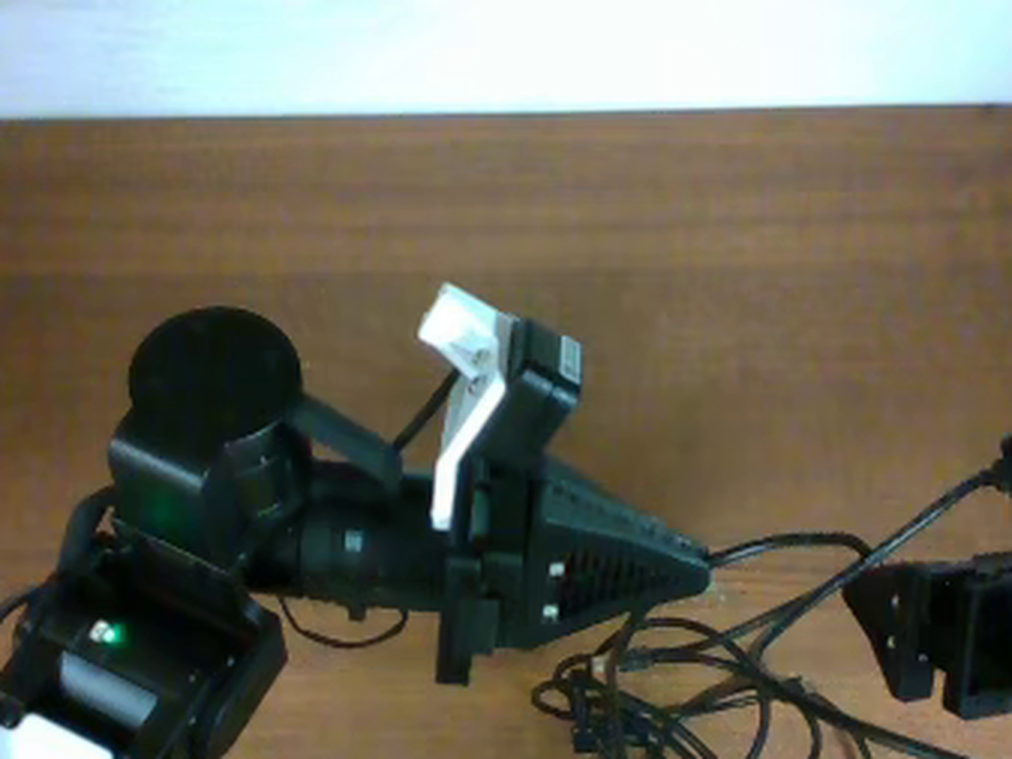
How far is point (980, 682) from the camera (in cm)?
61.2
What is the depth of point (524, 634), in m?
0.530
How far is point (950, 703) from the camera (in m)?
0.618
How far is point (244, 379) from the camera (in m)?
0.453
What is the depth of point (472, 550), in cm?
48.1
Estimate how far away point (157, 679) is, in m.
0.475
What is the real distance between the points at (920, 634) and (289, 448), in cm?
31.3
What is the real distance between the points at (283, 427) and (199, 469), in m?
0.033
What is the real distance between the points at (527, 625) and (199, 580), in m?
0.125
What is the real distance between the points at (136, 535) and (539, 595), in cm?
15.3
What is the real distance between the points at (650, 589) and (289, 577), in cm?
13.9
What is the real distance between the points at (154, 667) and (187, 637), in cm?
1.6
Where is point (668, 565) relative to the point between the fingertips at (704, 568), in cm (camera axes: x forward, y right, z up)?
-0.9, -1.5, 0.1
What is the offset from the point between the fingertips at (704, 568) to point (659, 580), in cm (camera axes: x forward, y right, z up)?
-0.2, -1.8, -0.5
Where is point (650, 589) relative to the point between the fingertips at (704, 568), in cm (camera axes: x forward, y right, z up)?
-0.3, -2.1, -0.8
